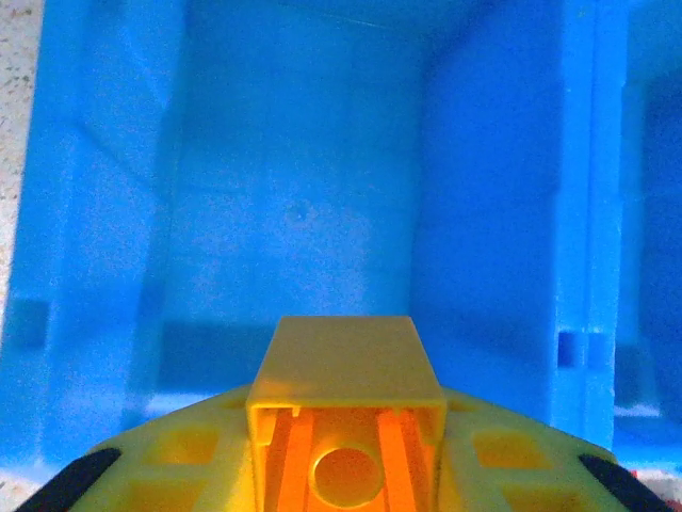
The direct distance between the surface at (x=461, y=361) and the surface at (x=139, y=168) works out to 145 millimeters.
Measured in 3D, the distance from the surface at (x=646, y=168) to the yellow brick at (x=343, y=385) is 283 millimeters.
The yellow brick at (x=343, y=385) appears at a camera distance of 70 millimeters.
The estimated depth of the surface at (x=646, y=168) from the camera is 261 millimeters.
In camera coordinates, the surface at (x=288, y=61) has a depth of 216 millimeters.
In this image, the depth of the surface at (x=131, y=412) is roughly 160 millimeters.
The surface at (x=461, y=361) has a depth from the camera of 172 millimeters.
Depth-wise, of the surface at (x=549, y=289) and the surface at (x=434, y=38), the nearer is the surface at (x=549, y=289).
